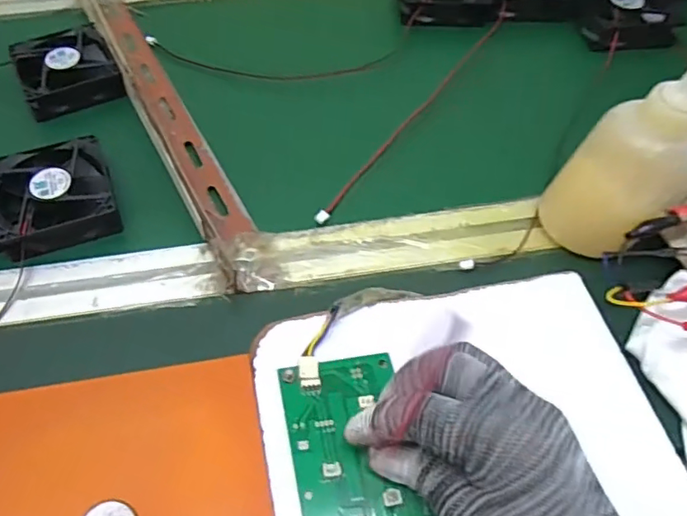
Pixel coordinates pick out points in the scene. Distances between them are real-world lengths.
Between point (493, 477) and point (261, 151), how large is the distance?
1.115 feet

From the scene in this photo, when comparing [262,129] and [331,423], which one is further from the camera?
[262,129]

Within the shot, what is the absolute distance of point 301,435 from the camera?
0.970 ft

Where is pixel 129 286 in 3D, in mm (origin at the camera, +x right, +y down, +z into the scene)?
(-144, 19, 352)

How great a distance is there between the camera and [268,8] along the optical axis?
0.569 m

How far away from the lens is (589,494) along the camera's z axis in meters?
0.240

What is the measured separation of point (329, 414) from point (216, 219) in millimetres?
160

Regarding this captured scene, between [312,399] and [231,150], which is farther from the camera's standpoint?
[231,150]

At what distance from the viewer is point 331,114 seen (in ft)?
1.732

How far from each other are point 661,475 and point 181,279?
0.292m

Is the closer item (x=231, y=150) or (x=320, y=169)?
(x=231, y=150)

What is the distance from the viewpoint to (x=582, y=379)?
1.119ft

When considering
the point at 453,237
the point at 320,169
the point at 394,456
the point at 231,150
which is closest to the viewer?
the point at 394,456

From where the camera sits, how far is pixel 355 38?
62.2 centimetres

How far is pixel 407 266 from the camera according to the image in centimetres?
38.7

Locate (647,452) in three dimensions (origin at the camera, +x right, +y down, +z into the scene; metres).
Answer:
(0.158, 0.102, 0.321)

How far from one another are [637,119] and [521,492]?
0.732 ft

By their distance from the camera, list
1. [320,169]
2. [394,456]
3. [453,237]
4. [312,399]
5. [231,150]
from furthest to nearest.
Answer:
[320,169]
[231,150]
[453,237]
[312,399]
[394,456]

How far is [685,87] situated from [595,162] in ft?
0.197

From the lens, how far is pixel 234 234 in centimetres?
37.7

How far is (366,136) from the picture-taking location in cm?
55.1

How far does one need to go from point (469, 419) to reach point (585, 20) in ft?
1.498

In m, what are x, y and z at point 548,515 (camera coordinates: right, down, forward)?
(0.077, 0.100, 0.230)
